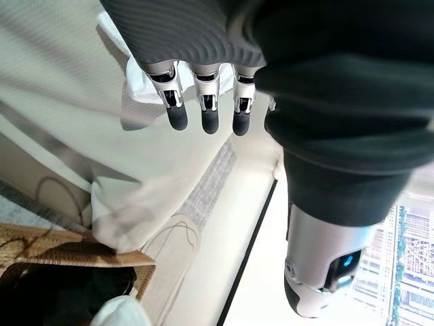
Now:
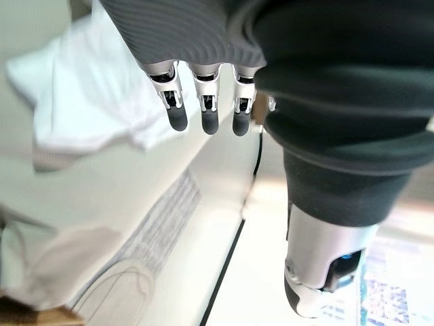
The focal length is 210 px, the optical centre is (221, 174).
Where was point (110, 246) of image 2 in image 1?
[177, 198]
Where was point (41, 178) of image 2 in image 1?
[129, 135]
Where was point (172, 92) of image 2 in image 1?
on the gripper
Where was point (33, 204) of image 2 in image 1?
[123, 159]
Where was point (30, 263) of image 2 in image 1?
[117, 212]
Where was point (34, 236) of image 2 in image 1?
[121, 188]
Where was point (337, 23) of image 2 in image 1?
on the gripper
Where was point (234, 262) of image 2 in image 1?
[268, 220]
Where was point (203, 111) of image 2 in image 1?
on the gripper
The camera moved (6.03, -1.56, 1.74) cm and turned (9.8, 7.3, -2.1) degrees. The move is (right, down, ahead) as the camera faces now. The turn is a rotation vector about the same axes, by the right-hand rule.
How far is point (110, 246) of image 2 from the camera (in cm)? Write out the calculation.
Match in image 1: (177, 198)
Lens distortion: small
Without the rotation = (177, 198) rotated by (-9.8, -7.3, 2.1) degrees = (144, 235)
Parallax in x = 144 − 110 = 34 px
Pixels from centre = 144 − 221 = -77 px
Depth = (focal length × move right − pixels from centre × move ahead) ÷ parallax = (210 × 6.03 − (-77) × 1.74) ÷ 34 = (1266.3 − (-133.98)) ÷ 34 = 1400.28 ÷ 34 = 41.2 cm
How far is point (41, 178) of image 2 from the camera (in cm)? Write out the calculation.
Match in image 1: (129, 135)
Lens distortion: small
Without the rotation = (129, 135) rotated by (-9.8, -7.3, 2.1) degrees = (98, 166)
Parallax in x = 98 − 41 = 57 px
Pixels from centre = 98 − 221 = -123 px
Depth = (focal length × move right − pixels from centre × move ahead) ÷ parallax = (210 × 6.03 − (-123) × 1.74) ÷ 57 = (1266.3 − (-214.02)) ÷ 57 = 1480.32 ÷ 57 = 26.0 cm
